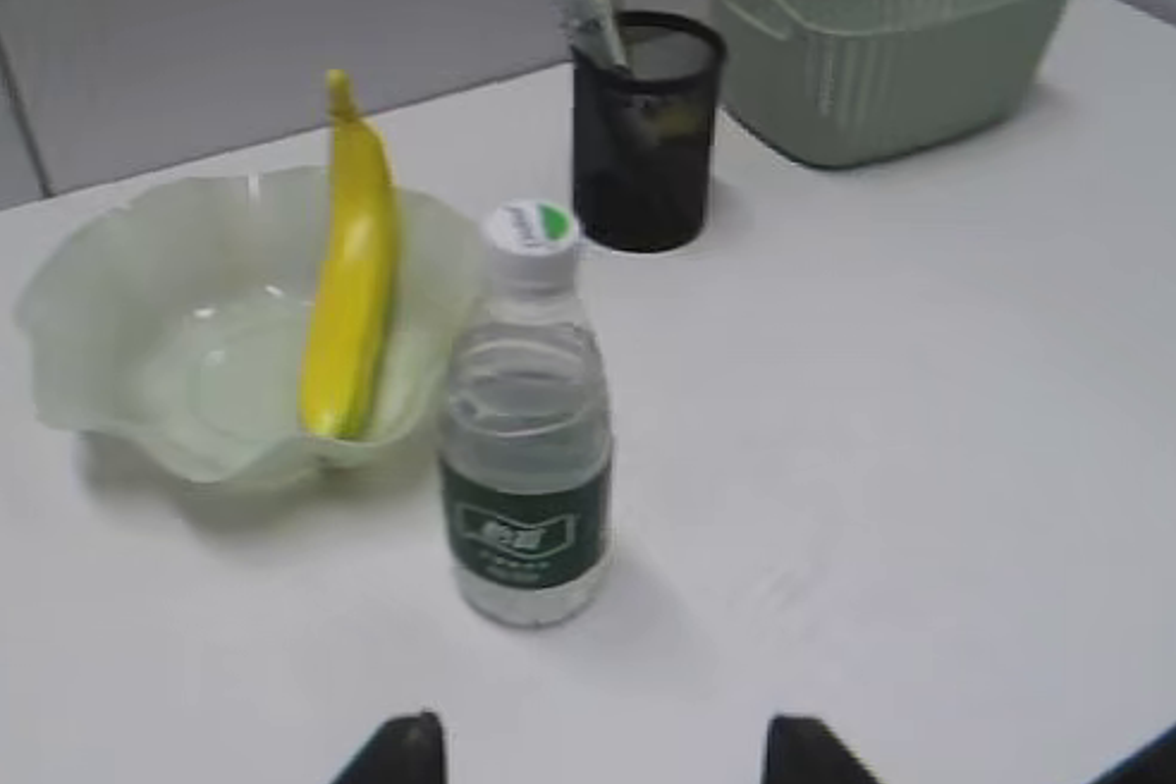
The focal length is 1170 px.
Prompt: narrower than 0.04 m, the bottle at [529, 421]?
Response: no

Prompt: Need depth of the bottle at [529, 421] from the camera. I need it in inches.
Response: about 15.3 in

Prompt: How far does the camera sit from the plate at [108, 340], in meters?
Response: about 0.536 m

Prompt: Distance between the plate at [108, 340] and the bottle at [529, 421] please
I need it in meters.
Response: about 0.250 m

